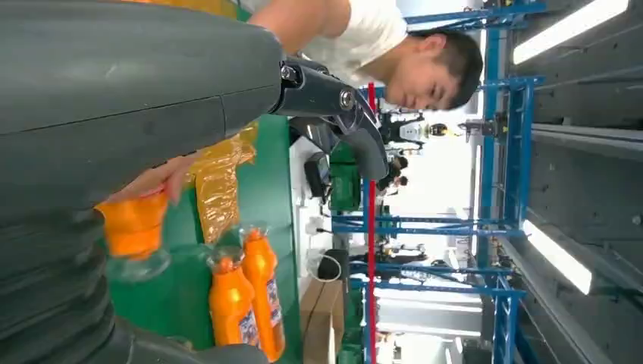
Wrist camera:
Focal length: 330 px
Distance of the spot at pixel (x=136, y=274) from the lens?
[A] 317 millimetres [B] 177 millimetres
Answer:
A
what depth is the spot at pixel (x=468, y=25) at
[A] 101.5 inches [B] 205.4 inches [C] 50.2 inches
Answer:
A
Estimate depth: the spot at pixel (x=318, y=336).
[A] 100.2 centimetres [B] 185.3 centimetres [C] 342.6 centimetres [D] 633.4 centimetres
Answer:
A
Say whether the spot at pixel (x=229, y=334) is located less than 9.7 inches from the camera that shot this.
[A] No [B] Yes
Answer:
A
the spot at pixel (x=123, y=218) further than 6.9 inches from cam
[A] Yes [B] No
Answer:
A
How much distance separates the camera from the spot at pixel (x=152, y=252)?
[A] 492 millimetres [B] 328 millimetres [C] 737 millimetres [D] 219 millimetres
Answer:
B
